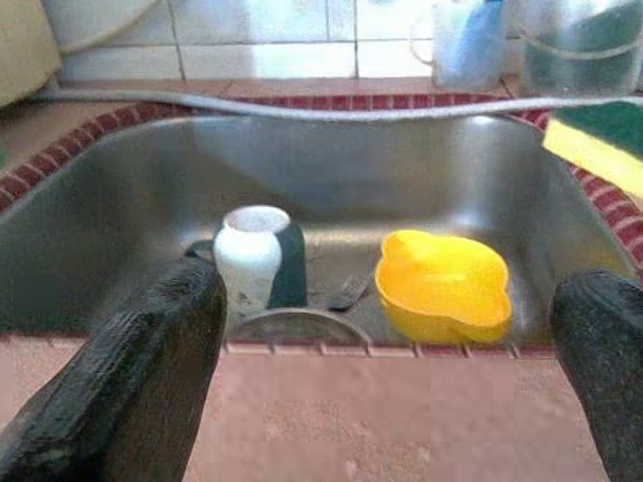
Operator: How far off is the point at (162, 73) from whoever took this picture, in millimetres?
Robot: The depth is 585 mm.
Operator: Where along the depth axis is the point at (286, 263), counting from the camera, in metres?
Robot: Roughly 0.430 m.
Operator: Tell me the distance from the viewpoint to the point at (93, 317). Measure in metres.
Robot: The camera is 0.448 m from the point at (93, 317).
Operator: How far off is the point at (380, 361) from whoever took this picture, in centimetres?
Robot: Depth: 20.9 cm.
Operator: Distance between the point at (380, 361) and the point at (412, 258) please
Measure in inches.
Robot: 10.0 in
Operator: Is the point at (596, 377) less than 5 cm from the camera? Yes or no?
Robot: No.
